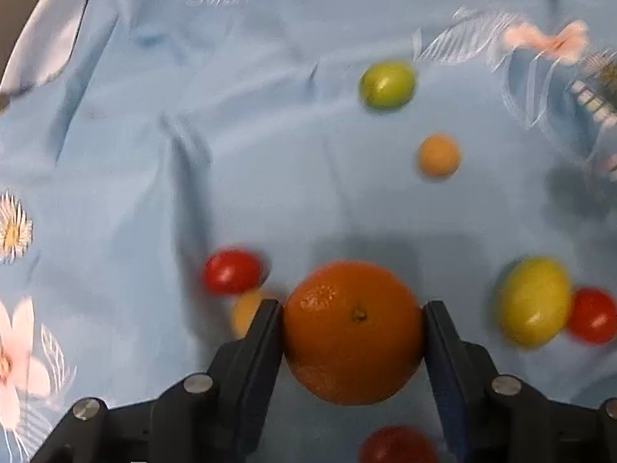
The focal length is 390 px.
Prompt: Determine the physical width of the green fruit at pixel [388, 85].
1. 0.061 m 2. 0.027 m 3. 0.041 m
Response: 3

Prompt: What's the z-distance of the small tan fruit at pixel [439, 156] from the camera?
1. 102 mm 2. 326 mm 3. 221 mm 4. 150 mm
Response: 3

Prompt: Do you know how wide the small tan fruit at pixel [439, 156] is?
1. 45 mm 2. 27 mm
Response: 2

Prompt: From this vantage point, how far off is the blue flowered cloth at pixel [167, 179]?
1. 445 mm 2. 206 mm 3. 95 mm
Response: 2

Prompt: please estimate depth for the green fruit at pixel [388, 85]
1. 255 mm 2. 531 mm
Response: 1

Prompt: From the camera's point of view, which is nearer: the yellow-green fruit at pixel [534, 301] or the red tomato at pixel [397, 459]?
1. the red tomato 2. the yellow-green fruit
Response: 1

